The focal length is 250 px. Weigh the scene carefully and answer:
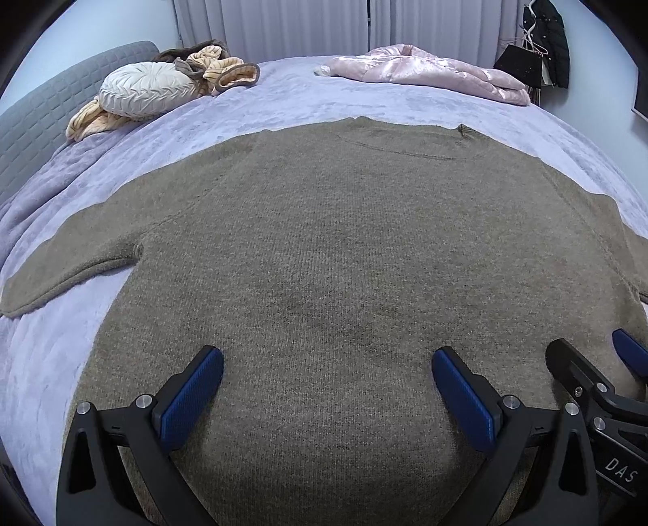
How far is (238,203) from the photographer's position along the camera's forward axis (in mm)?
152

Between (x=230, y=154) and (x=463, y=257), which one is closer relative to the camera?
(x=463, y=257)

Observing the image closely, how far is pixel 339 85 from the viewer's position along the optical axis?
1.315ft

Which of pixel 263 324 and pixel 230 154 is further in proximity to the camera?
pixel 230 154

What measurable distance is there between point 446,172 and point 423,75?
492 millimetres

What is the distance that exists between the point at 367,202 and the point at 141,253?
0.487ft

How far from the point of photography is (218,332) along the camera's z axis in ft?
0.33

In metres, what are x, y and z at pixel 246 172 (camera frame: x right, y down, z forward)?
(-0.063, -0.082, 0.180)

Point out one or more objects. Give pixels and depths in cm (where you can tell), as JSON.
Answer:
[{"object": "lilac bed cover", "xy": [284, 97], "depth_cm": 35.3}, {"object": "pink quilted jacket", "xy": [429, 69]}, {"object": "round white cushion", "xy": [146, 89]}, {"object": "brown knit sweater", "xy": [344, 243], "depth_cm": 12.5}, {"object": "grey headboard", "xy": [45, 105]}]

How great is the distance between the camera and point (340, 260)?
11.8 centimetres

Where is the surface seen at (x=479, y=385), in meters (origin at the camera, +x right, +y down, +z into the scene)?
(0.053, 0.038, 0.068)

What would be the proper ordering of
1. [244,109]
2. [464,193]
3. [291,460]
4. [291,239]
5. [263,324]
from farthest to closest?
1. [244,109]
2. [464,193]
3. [291,239]
4. [263,324]
5. [291,460]

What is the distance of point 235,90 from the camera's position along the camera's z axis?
0.47m

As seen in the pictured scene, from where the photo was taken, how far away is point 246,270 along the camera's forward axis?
0.379 ft

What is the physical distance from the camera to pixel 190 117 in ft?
1.06

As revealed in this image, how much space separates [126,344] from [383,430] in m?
0.12

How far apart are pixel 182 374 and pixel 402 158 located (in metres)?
0.21

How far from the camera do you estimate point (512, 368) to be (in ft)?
0.26
